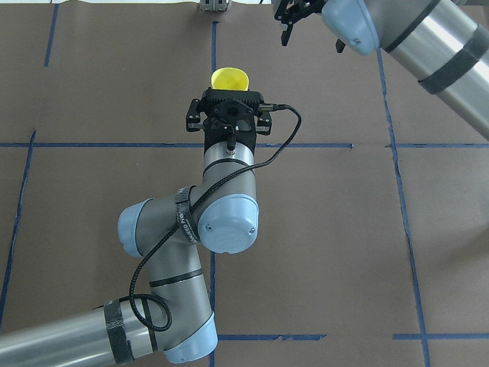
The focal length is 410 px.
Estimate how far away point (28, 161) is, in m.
0.883
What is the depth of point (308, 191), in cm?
86.2
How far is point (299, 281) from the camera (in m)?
0.795
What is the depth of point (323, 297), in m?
0.786
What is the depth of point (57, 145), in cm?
89.4
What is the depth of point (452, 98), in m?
0.434
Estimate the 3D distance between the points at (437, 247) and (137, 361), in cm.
62.6
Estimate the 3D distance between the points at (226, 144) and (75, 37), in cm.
63.7
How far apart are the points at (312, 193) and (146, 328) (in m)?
0.478
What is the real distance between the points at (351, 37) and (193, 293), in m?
0.361
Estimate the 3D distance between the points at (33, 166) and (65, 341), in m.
0.500
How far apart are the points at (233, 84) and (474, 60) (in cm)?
37.8
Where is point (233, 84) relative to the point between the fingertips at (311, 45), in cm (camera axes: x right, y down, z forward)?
-12.4, 5.1, 4.5
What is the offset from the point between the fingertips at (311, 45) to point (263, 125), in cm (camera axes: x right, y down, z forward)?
-7.5, 12.7, 1.4
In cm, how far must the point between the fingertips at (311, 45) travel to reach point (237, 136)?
21.2
